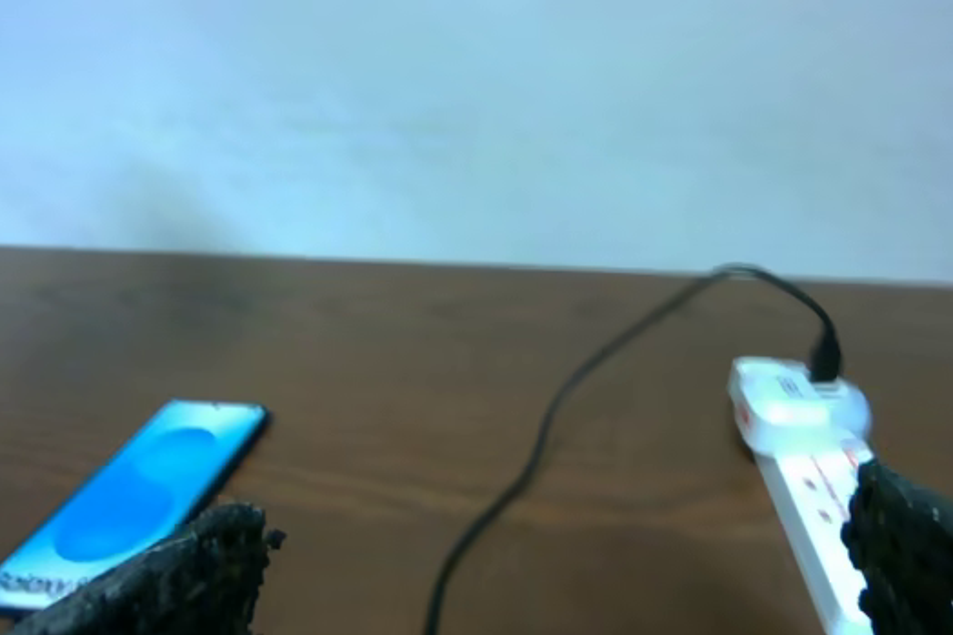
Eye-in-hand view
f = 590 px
How far does the phone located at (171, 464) sit from the gripper fingertips? Reply in plain English.
roughly 13.2 inches
